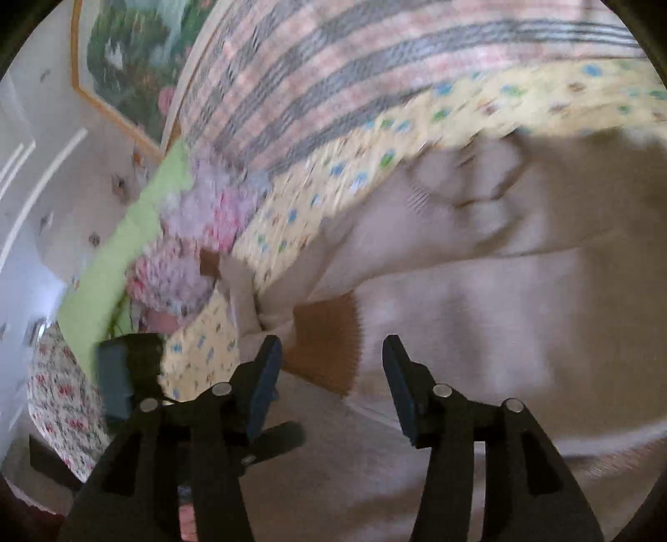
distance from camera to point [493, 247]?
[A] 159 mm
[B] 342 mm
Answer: [A]
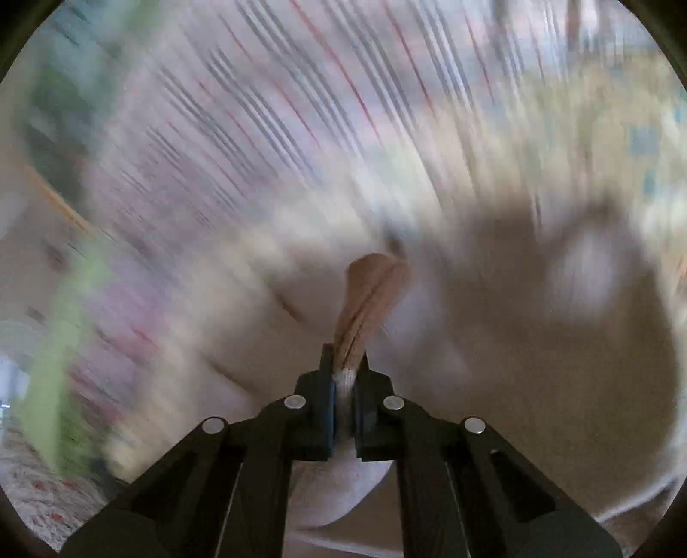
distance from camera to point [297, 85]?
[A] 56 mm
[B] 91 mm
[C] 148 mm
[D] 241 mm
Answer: [D]
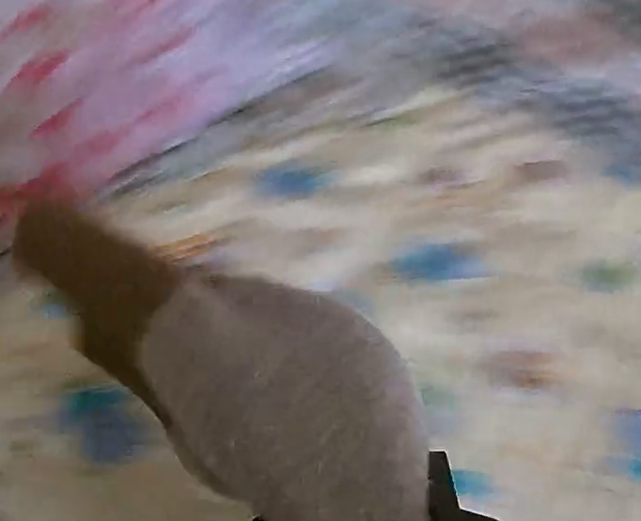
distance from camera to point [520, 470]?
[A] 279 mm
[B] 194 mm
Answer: [B]
